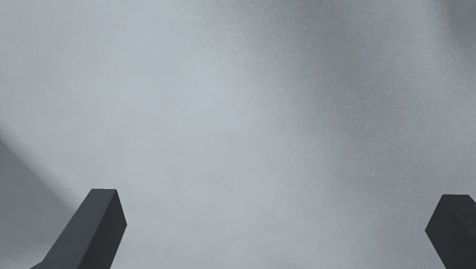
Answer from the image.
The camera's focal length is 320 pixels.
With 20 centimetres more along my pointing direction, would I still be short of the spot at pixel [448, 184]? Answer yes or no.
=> No.
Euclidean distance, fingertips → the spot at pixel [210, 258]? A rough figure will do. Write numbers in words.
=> Seventeen centimetres.
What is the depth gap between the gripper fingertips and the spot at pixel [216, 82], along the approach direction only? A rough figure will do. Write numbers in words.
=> Eight centimetres.
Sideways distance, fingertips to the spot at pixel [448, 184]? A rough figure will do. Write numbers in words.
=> Right: twelve centimetres.
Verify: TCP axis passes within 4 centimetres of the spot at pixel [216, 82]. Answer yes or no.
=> Yes.
